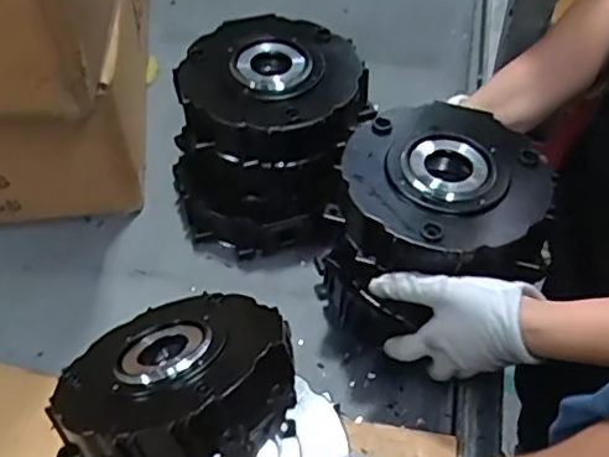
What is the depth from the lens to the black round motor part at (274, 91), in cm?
65.8
